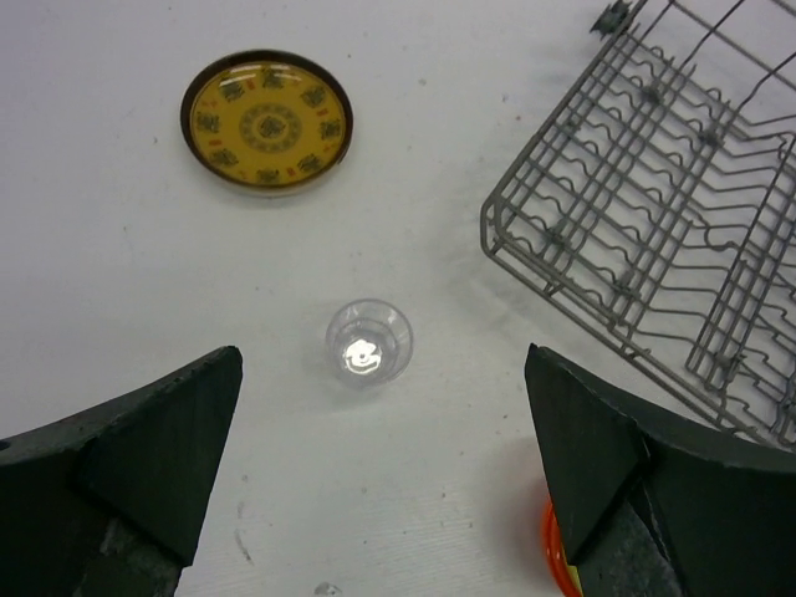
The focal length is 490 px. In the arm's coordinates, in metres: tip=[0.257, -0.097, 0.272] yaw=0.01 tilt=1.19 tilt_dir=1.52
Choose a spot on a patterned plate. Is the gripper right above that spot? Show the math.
Patterned plate: at (266, 118)
Spot straight below the gripper: (341, 439)
Offset right in the picture ≈ -0.082 m
Offset up in the picture ≈ 0.284 m
Picture right, in the arm's axes = (cos(yaw), sin(yaw)) = (cos(0.01), sin(0.01)) = (1.000, 0.010)
Picture up, in the arm's axes = (-sin(yaw), cos(yaw)) = (-0.010, 1.000)
Move = offset right * picture right + offset up * picture up = -0.082 * (1.000, 0.010) + 0.284 * (-0.010, 1.000) = (-0.085, 0.283) m
New position = tip + move = (0.257, -0.097) + (-0.085, 0.283) = (0.172, 0.186) m
Length of the move = sqrt((-0.085)^2 + 0.283^2) = 0.295 m
Lined up (within 0.02 m)? 0.295 >= 0.02, so no
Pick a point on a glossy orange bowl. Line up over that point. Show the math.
Glossy orange bowl: at (554, 559)
Spot straight below the gripper: (341, 439)
Offset right in the picture ≈ 0.151 m
Offset up in the picture ≈ -0.084 m
Picture right, in the arm's axes = (cos(yaw), sin(yaw)) = (cos(0.01), sin(0.01)) = (1.000, 0.010)
Picture up, in the arm's axes = (-sin(yaw), cos(yaw)) = (-0.010, 1.000)
Move = offset right * picture right + offset up * picture up = 0.151 * (1.000, 0.010) + (-0.084) * (-0.010, 1.000) = (0.152, -0.082) m
New position = tip + move = (0.257, -0.097) + (0.152, -0.082) = (0.409, -0.179) m
Length of the move = sqrt(0.152^2 + (-0.082)^2) = 0.173 m
Already lined up (within 0.02 m)? 0.173 >= 0.02, so no
